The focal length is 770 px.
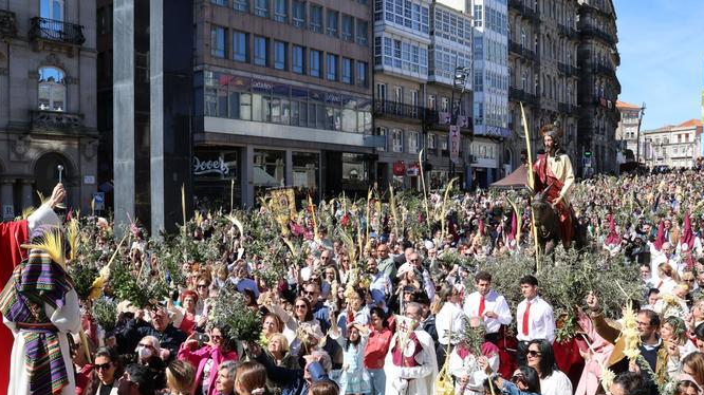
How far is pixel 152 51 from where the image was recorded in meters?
14.6

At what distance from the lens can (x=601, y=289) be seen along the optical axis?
30.9 feet

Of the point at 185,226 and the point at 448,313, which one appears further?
the point at 185,226

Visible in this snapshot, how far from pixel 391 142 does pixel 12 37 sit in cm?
2600

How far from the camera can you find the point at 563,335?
8.64m

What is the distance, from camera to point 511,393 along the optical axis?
530cm

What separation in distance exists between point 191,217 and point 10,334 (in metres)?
11.9

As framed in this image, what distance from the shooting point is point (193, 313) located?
28.2ft

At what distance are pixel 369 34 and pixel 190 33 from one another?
3356 cm

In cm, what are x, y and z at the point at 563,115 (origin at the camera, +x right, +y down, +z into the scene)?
(2110, -816, 7642)

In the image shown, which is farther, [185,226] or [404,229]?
[404,229]

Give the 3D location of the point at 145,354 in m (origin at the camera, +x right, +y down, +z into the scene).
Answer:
(-1.72, 1.31, 6.36)

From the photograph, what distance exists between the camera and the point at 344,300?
9475 mm

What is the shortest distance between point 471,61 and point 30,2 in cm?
3528

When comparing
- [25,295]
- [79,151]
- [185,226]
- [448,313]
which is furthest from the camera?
[79,151]

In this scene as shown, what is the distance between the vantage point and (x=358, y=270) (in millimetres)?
11429

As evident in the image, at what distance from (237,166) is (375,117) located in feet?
42.8

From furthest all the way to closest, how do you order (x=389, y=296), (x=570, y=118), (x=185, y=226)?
(x=570, y=118) > (x=185, y=226) > (x=389, y=296)

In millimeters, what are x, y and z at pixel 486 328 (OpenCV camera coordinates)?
(1431, 1397, 8150)

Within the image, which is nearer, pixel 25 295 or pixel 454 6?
pixel 25 295

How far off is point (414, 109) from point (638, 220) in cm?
3255

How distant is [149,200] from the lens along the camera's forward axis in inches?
597

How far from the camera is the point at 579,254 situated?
12.3 meters
